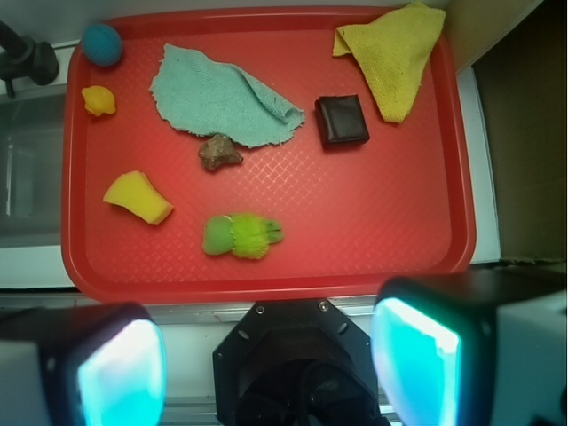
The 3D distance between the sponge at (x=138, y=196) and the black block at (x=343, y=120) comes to 21.0 cm.
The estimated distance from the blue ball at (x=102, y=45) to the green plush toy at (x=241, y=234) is 23.4 cm.
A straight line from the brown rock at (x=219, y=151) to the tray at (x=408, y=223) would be 20.2 cm long.
